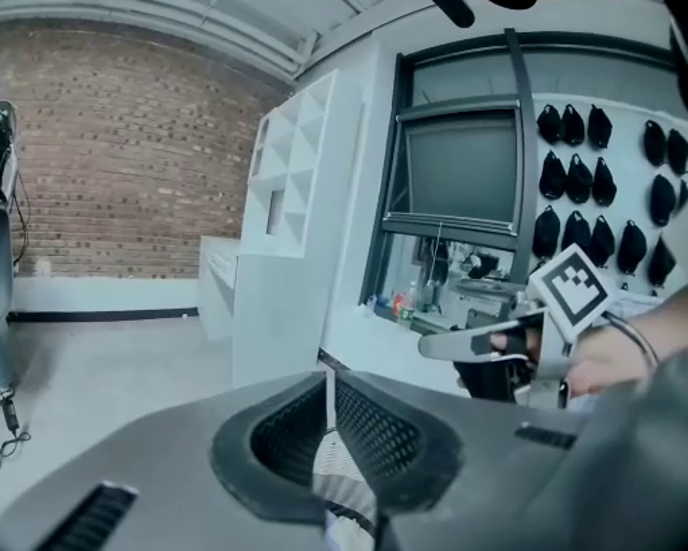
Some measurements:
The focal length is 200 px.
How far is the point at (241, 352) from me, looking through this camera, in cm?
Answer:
The z-distance from the camera to the point at (241, 352) is 90.2 centimetres.
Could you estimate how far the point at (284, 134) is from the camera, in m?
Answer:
The camera sees the point at (284, 134) at a depth of 1.209 metres.
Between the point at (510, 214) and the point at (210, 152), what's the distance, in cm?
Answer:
As the crow flies, the point at (510, 214) to the point at (210, 152) is 233.7 centimetres.
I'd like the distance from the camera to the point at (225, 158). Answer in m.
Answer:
From where the picture was taken, the point at (225, 158) is about 1.479 metres away.
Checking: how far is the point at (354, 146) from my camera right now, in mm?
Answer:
The camera is separated from the point at (354, 146) by 1132 millimetres.
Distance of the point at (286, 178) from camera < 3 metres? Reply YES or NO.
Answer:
YES
